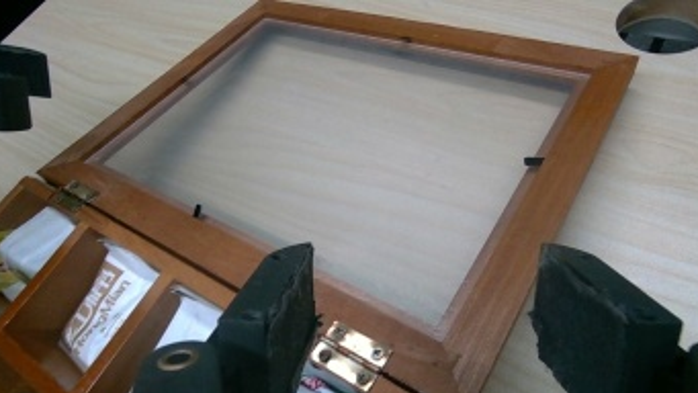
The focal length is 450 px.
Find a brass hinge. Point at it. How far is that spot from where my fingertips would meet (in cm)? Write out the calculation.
Where the fingertips would meet: at (421, 271), depth: about 11.2 cm
Brass hinge: at (349, 353), depth: about 14.7 cm
Ahead = object depth - fingertip depth = 14.7 - 11.2 = 3.5 cm
Right of the fingertips: about -2.1 cm
Down from the fingertips: about 2.9 cm
Distance = sqrt(ahead^2 + right^2 + down^2) = sqrt(3.5^2 + (-2.1)^2 + 2.9^2) = 5.0 cm
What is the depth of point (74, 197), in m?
0.220
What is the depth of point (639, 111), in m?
0.221
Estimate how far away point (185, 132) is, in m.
0.299
